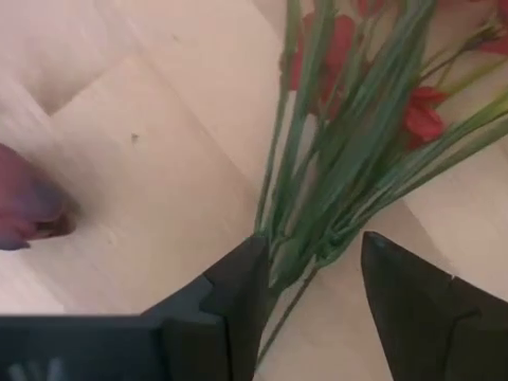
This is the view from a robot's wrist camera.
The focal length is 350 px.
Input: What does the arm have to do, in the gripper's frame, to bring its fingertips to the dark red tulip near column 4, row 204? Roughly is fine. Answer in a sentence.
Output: To bring the fingertips to the dark red tulip near column 4, row 204, the gripper must move 4 inches left, 1 inch up and 0 inches forward.
